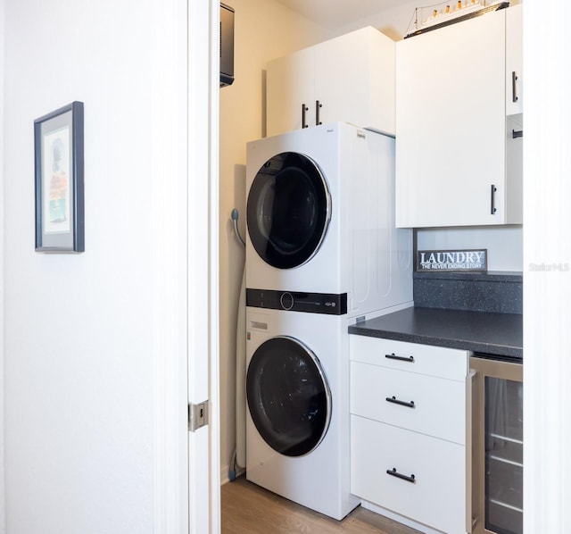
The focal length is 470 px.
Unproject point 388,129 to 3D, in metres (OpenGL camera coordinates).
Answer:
(0.54, 0.71, -2.45)

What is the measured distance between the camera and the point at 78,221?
127 cm

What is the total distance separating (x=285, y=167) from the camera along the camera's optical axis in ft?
7.61

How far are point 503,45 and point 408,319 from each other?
4.42ft

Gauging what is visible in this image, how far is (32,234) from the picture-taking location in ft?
5.01

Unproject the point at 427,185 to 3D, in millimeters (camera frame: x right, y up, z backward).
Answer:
(726, 417, -2395)

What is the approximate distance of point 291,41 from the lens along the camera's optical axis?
3018 millimetres

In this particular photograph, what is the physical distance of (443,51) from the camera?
231 centimetres

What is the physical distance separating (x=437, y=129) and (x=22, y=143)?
1834 millimetres

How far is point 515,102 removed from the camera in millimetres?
2105

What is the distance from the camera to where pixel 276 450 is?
240 cm

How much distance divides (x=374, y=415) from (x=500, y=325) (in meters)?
0.71

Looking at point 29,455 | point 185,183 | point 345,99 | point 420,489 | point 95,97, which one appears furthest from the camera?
point 345,99

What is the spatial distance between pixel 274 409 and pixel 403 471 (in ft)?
2.25

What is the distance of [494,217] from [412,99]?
751mm

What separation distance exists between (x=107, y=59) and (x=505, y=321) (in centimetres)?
199

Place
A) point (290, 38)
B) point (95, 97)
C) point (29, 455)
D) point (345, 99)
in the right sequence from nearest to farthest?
point (95, 97), point (29, 455), point (345, 99), point (290, 38)

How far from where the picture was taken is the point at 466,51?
2.24 meters

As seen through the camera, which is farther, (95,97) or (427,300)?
(427,300)

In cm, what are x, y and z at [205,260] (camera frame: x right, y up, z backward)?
(-18, 2, -107)

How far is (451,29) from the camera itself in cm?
228

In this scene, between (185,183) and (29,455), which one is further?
(29,455)

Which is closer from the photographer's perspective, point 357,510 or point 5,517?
point 5,517
